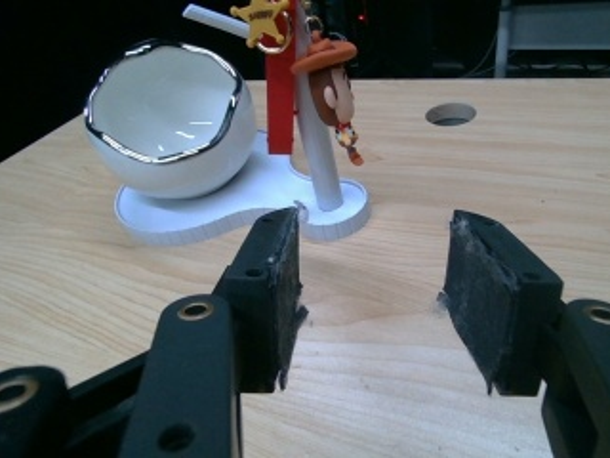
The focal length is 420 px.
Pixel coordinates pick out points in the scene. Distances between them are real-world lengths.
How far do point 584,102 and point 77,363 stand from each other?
1.531 feet

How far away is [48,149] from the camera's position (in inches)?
22.52

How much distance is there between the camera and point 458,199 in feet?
1.011

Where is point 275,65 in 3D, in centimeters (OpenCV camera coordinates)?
(-1.6, -9.0, 22.9)

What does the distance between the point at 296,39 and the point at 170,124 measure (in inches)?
8.42

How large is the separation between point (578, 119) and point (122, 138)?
399mm

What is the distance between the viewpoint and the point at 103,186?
458 mm

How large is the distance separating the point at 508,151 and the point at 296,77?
0.678 feet

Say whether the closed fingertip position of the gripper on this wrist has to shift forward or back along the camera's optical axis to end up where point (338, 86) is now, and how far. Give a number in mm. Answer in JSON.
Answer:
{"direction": "forward", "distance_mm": 107}

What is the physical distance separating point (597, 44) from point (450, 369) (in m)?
1.562

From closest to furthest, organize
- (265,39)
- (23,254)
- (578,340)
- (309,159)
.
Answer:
(578,340), (265,39), (309,159), (23,254)

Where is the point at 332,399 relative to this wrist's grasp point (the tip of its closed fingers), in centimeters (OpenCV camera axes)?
(-0.4, 8.2, 10.3)

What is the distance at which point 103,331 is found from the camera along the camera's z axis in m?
0.293

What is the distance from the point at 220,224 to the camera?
1.114 ft

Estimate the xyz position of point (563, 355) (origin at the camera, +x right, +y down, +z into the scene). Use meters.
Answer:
(0.043, 0.021, 0.064)

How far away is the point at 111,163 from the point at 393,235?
0.219 meters

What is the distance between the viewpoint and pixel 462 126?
0.384m

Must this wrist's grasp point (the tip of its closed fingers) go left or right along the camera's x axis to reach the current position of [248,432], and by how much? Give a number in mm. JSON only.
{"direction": "left", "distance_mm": 47}

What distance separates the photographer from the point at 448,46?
191.2 centimetres

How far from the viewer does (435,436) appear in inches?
7.41

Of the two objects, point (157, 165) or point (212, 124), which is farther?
point (212, 124)

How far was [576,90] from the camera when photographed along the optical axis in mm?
386

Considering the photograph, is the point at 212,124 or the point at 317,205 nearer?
the point at 317,205

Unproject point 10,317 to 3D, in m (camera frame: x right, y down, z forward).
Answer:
(-0.220, 0.067, 0.329)

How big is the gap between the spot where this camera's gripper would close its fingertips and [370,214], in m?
0.210

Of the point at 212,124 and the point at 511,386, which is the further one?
the point at 212,124

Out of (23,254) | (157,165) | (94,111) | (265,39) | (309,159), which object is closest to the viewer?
(265,39)
